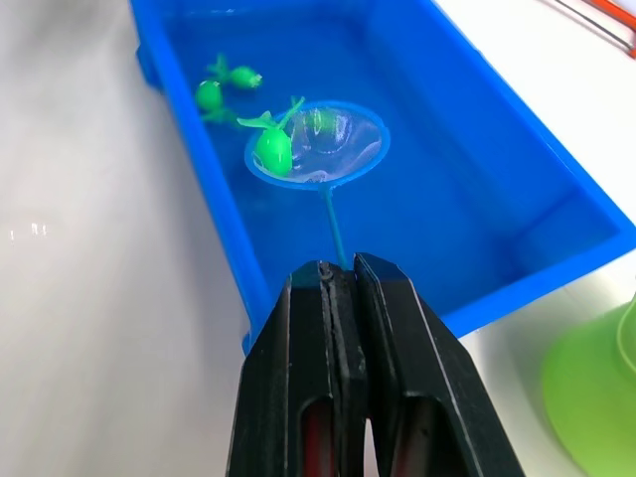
the spot at pixel 346,154 distance to camera: 21.0 centimeters
more distant of the spot at pixel 58,68 / the spot at pixel 536,160: The spot at pixel 58,68
the spot at pixel 155,151 vs the spot at pixel 314,171 depth delta: 6.0 centimeters
